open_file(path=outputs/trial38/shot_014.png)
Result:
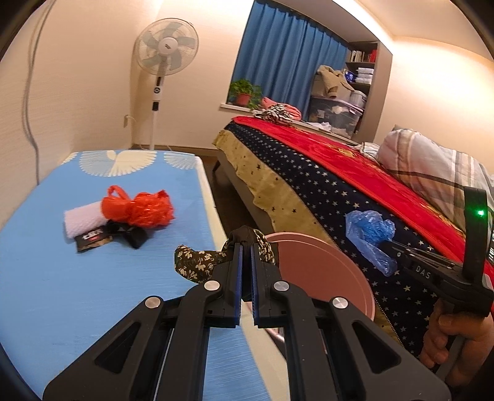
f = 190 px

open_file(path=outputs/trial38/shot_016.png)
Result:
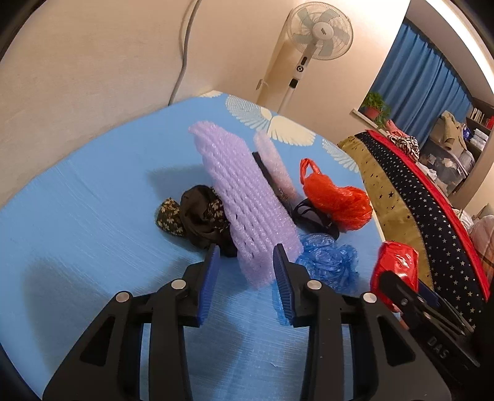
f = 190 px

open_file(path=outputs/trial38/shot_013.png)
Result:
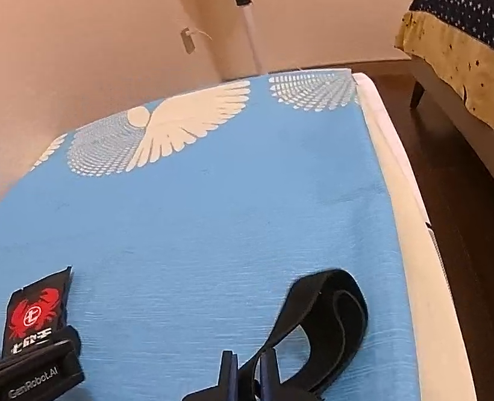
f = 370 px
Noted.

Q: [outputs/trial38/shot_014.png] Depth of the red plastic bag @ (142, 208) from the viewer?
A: 23.0 centimeters or so.
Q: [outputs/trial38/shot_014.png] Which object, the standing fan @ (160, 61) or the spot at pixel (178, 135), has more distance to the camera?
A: Looks like the spot at pixel (178, 135).
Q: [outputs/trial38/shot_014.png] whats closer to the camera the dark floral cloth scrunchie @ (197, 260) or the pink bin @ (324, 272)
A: It's the dark floral cloth scrunchie.
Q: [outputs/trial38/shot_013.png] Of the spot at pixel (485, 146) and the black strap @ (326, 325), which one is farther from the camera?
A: The spot at pixel (485, 146) is deeper.
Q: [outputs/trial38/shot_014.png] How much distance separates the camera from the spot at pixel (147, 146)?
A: Around 140.7 centimeters.
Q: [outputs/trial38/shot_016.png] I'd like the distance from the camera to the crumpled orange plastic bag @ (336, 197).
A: It's about 19.3 centimeters away.
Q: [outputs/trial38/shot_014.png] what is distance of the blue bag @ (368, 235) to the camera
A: I'd say 21.2 centimeters.
